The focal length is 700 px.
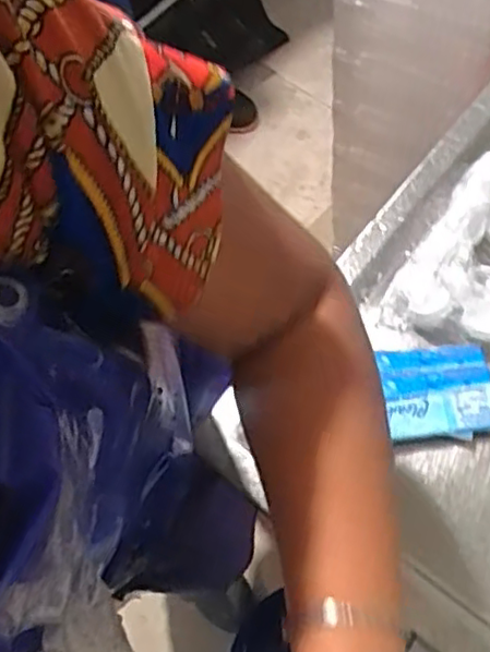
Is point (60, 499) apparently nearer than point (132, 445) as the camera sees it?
Yes

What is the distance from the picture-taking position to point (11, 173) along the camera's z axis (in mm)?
218

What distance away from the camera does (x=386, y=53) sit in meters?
0.923

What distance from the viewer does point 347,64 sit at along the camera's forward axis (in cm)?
97.4

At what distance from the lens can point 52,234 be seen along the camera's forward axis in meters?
0.243

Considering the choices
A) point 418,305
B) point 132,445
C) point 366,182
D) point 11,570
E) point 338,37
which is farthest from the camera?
point 366,182

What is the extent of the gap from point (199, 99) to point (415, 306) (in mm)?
314

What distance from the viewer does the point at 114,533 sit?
1.035ft

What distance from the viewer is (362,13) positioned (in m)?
0.895

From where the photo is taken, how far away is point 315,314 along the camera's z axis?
0.338 metres

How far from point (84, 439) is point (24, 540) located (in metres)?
0.044

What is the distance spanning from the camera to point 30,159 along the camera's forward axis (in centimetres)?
21.7

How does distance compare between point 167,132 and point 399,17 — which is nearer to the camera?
point 167,132

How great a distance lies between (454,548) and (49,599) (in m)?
0.308

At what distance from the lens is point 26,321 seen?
243 millimetres

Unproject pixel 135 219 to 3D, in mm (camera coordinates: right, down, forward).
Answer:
(-40, -39, 257)

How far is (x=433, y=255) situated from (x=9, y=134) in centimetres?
39.8

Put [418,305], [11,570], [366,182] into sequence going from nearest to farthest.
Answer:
[11,570] < [418,305] < [366,182]

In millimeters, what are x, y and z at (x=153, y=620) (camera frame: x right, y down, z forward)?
(-162, 528, 1283)

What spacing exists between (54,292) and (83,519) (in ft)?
0.302

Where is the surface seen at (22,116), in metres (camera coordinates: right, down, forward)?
(-0.066, -0.063, 0.210)

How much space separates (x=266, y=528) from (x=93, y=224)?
1169 mm

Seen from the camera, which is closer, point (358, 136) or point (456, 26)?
point (456, 26)
